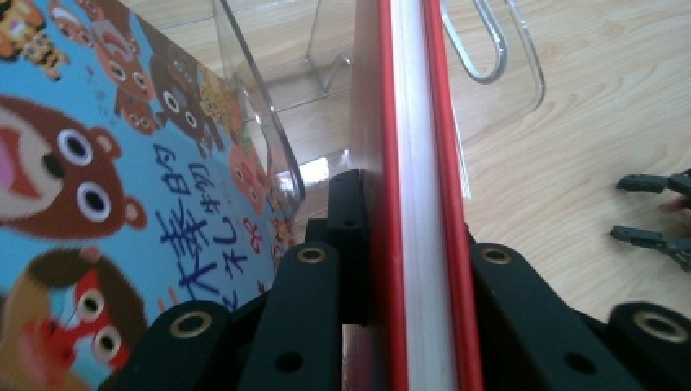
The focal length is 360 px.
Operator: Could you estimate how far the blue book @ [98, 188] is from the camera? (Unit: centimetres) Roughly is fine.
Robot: 12 centimeters
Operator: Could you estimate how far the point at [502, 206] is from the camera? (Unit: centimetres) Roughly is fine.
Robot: 36 centimeters
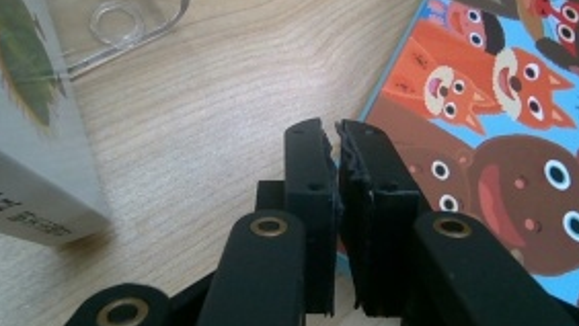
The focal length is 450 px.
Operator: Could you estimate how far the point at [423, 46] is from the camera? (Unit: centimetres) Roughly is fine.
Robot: 14 centimeters
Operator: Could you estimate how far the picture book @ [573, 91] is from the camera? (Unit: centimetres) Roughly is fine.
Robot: 15 centimeters
